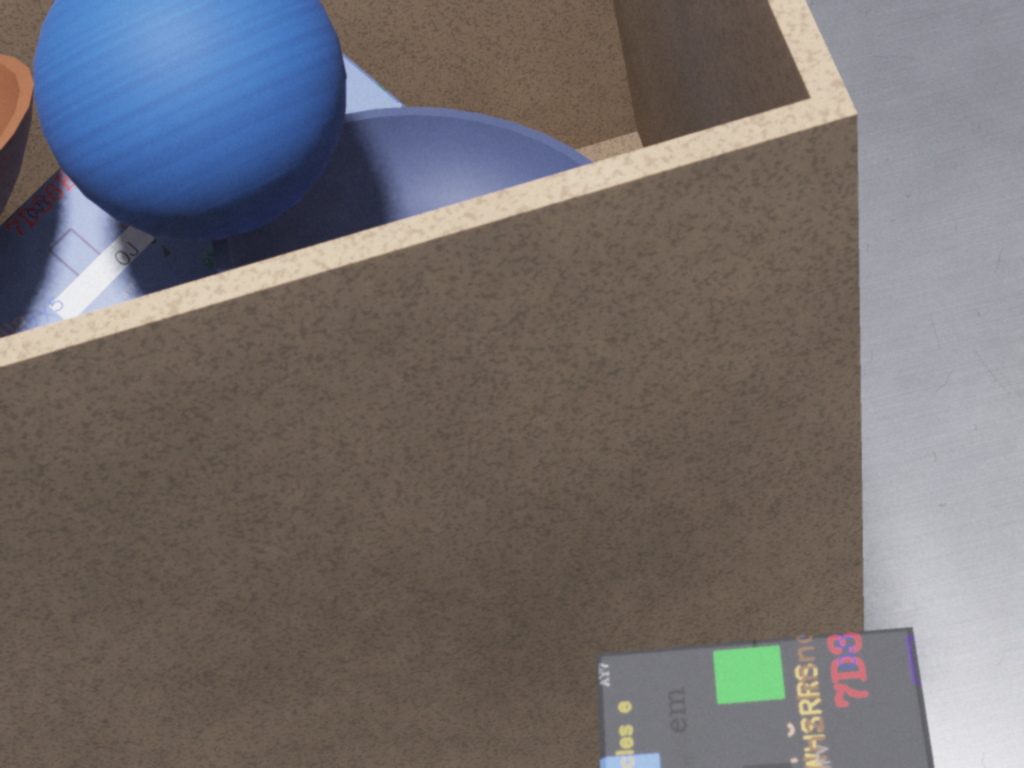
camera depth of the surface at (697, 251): 213 mm
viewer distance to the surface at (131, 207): 284 mm
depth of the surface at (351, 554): 260 mm
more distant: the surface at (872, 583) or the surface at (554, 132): The surface at (554, 132)
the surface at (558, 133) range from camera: 479 mm
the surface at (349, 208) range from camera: 344 mm
